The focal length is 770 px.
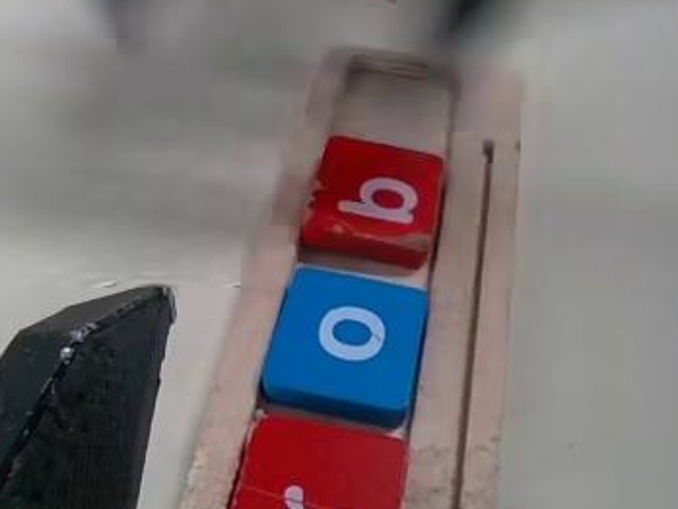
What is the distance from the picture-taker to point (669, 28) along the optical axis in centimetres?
25.5

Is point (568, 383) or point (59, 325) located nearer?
point (59, 325)

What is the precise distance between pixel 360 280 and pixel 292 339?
21 mm

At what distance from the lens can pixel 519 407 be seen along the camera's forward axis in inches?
6.57

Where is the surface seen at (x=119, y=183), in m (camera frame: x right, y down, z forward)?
(-0.057, -0.019, 0.203)

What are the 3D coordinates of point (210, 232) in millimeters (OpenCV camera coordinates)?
(-32, -6, 194)

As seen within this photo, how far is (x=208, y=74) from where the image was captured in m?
0.229

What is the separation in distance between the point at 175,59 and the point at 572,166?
4.78 inches

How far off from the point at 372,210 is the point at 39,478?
12.6 centimetres

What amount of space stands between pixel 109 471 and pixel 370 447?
0.250 feet

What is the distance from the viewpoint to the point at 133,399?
0.292ft

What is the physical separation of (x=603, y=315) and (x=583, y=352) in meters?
0.013

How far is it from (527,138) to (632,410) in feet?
0.282

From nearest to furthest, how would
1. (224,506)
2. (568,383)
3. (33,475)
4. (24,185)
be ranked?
(33,475) → (224,506) → (568,383) → (24,185)

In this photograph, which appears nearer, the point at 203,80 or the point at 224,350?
the point at 224,350

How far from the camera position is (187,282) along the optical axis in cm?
18.5

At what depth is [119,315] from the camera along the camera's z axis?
0.087 m

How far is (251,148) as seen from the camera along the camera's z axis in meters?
0.212

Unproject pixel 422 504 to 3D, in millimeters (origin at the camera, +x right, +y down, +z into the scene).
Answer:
(16, 49, 149)

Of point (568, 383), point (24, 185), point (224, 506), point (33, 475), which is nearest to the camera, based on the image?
point (33, 475)

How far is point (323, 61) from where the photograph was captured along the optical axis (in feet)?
0.758

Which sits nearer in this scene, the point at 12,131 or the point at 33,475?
the point at 33,475

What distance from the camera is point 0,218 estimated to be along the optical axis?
0.638 ft
